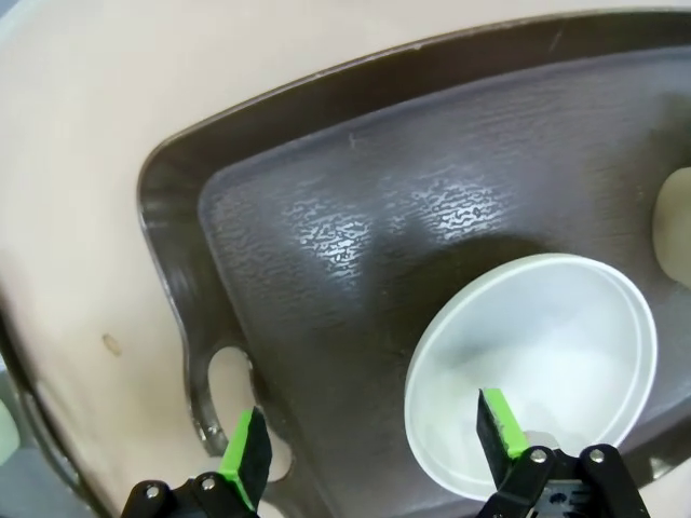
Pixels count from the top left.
Operator: Give me the range from the camera to the surface at <354, 69>. (in millimetres)
Robot: 158 millimetres
Operator: Give the 3D distance separating the surface at <92, 450> and the surface at <354, 69>. (in millimetres)
Robot: 275 millimetres
Operator: Looking at this photo, what's the depth of the surface at <576, 484>? (in millimetres)
Robot: 75 millimetres
Operator: Estimate depth: the surface at <65, 403>. (in millimetres)
Robot: 196 millimetres
Operator: If I'm looking through this camera, how far away is the surface at <325, 108>? (in millimetres)
Robot: 164 millimetres
Operator: Find the distance between the surface at <578, 240> and the camera. (in millimetres)
Robot: 184 millimetres
